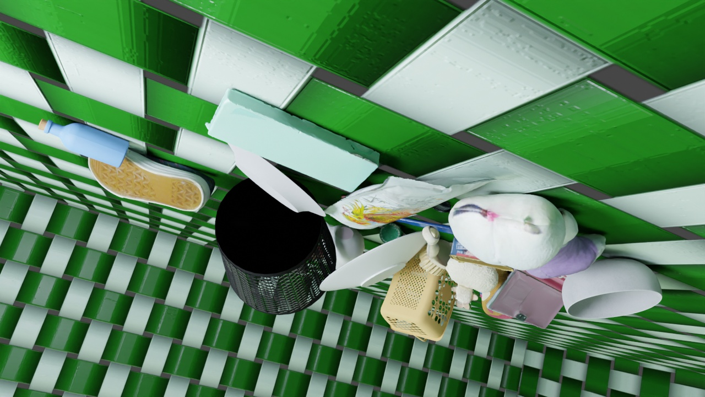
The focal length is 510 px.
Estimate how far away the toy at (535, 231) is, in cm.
63.1
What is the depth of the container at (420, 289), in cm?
107.4
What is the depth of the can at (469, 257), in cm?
77.6
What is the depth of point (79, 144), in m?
0.804
